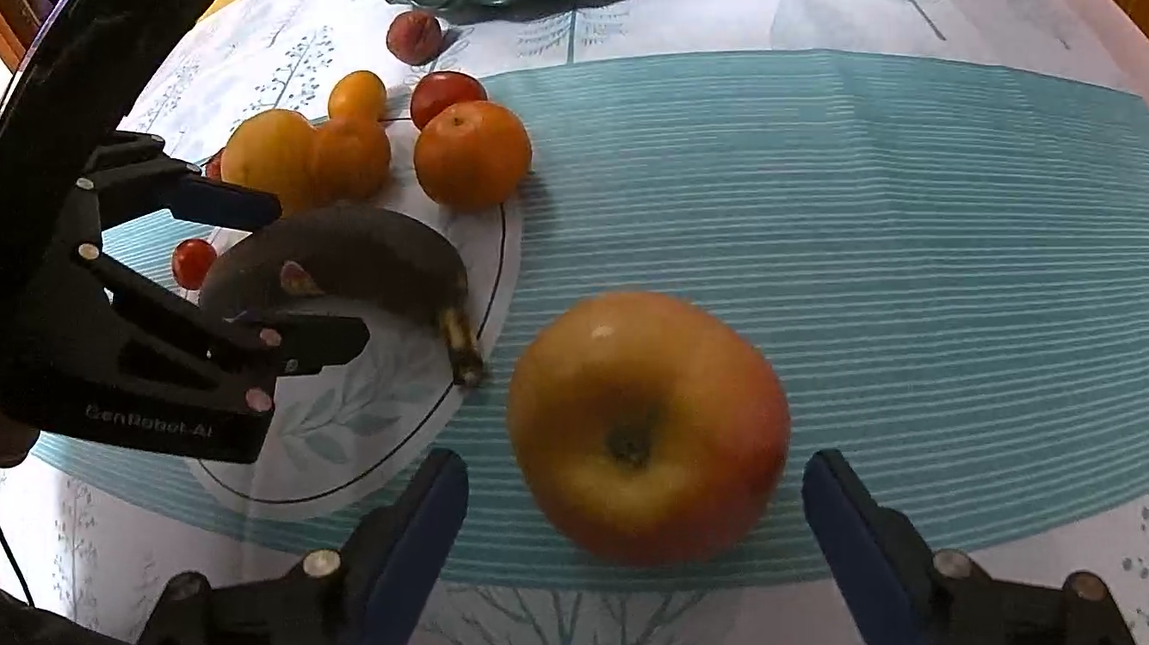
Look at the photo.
> Using a depth slice that isolates whichever of the banana and the red-yellow apple is nearer, would the slice exclude the red-yellow apple?
no
> Would a gripper entering from the right border of the photo reach the banana sooner than one entering from the left border?
no
> Suppose you stand behind the camera facing the same way. Which shoulder, left or right, is the banana farther from?
right
> If a portrait-mode effect kept the foreground crisp and blurred the background, which of the banana or the red-yellow apple would end up blurrier?
the banana
